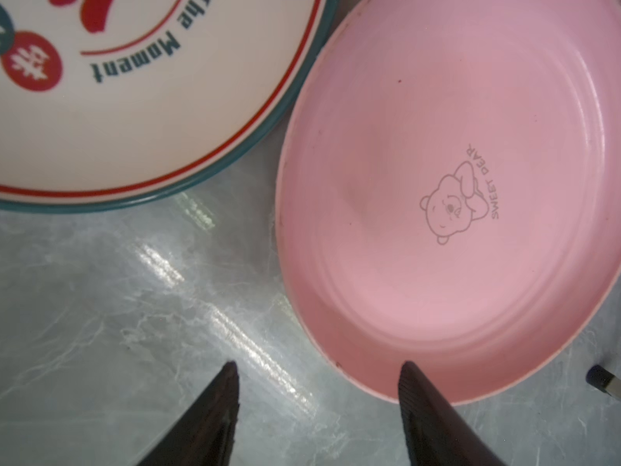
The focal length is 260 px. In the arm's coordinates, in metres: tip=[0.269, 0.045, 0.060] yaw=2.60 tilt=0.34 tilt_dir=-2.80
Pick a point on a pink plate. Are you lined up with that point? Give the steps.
Pink plate: at (468, 154)
Where the gripper would land: (307, 341)
Error right in the image ≈ 0.096 m
Error up in the image ≈ 0.077 m
Image right, in the arm's axes = (cos(yaw), sin(yaw)) = (cos(2.60), sin(2.60)) = (-0.857, 0.516)
Image up, in the arm's axes = (-sin(yaw), cos(yaw)) = (-0.516, -0.857)
Move = error right × image right + error up × image up = 0.096 × (-0.857, 0.516) + 0.077 × (-0.516, -0.857) = (-0.122, -0.016) m
New position = tip + move = (0.269, 0.045) + (-0.122, -0.016) = (0.147, 0.029) m
Distance to move = √((-0.122)² + (-0.016)²) = 0.123 m
Lined up (within 0.02 m)? 0.123 ≥ 0.02, so no
